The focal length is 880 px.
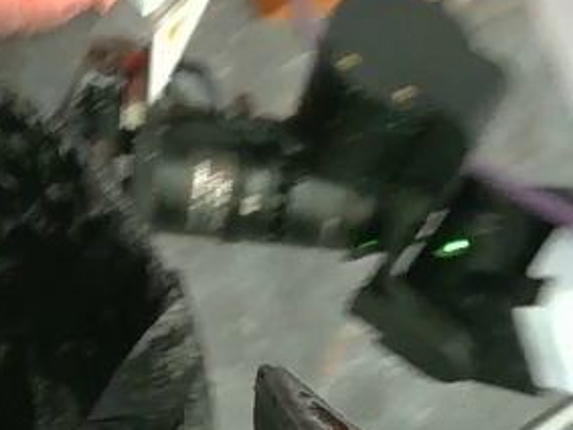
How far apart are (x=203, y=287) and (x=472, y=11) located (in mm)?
321

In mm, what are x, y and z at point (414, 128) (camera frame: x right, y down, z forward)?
(42, -29, 321)

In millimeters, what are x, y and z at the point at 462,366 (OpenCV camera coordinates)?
(68, 61, 363)

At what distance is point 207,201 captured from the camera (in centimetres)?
36.2

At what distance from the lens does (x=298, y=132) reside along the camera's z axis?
35.2 cm

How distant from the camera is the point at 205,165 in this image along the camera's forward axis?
358 mm

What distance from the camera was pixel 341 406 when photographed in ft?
1.826

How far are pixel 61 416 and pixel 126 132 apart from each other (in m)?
0.142

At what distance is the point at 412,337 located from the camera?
0.366 metres

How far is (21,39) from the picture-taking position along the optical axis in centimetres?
48.8

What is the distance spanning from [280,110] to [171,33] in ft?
0.794

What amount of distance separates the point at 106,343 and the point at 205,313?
292 millimetres

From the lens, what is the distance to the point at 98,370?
0.230 m

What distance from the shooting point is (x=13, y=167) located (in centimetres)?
21.3

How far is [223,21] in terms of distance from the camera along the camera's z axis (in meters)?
0.570

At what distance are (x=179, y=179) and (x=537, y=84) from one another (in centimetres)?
44.0

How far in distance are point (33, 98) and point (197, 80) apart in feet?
0.351

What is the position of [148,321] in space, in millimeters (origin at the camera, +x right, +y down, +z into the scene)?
(-35, 27, 218)
